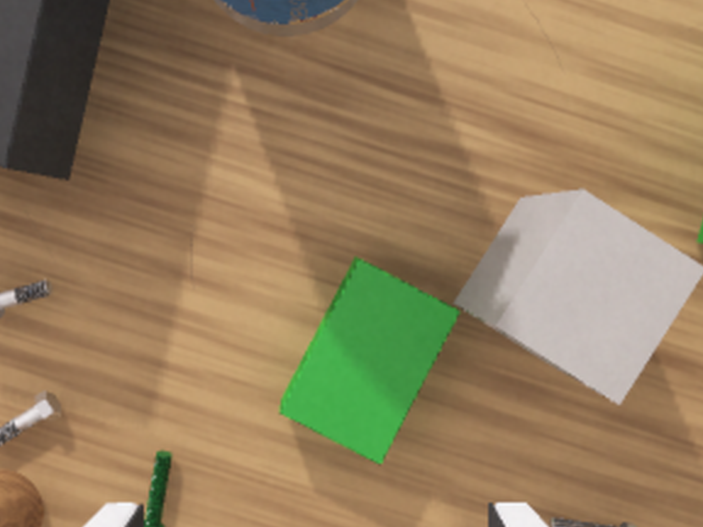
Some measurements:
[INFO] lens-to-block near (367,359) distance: 23.5 cm.
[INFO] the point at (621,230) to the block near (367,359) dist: 8.9 cm.
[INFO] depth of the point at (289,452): 25.6 cm.
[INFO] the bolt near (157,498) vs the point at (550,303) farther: The bolt near (157,498).
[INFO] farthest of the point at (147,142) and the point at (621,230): The point at (147,142).
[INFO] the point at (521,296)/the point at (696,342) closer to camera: The point at (521,296).
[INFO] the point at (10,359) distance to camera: 24.8 cm.
